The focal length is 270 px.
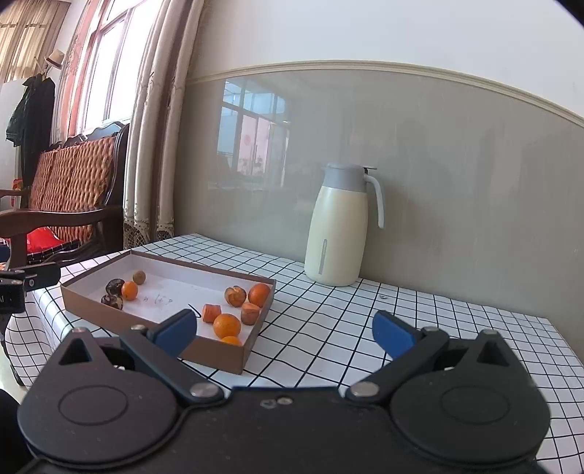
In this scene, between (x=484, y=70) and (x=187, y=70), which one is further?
(x=187, y=70)

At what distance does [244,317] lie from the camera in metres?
0.42

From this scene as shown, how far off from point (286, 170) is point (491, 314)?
660mm

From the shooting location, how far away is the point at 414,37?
0.51 meters

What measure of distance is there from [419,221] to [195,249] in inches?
23.70

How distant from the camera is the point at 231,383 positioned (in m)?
0.30

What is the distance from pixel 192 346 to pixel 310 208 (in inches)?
20.19

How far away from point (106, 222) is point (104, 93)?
1.12 metres

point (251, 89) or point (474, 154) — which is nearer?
point (474, 154)

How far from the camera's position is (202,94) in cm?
81.6

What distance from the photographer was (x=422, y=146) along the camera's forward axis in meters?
0.57

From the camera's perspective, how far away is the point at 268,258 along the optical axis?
2.445 ft

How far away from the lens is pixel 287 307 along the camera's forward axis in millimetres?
504

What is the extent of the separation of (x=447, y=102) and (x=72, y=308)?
35.29 inches

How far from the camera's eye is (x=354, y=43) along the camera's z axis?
1.907ft

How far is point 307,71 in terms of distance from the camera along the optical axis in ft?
2.14

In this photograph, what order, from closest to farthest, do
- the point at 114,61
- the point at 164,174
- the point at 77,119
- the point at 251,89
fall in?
the point at 251,89, the point at 164,174, the point at 114,61, the point at 77,119

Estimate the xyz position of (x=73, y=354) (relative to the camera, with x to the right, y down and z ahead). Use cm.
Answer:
(-6.9, 3.4, 6.4)

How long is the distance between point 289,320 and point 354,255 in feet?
0.77

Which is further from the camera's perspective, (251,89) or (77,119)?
(77,119)

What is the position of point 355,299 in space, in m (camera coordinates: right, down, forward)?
(0.149, 0.108, 0.557)

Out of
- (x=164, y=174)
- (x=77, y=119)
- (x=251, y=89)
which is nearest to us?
(x=251, y=89)

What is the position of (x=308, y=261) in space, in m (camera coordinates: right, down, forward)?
(0.055, 0.031, 0.636)
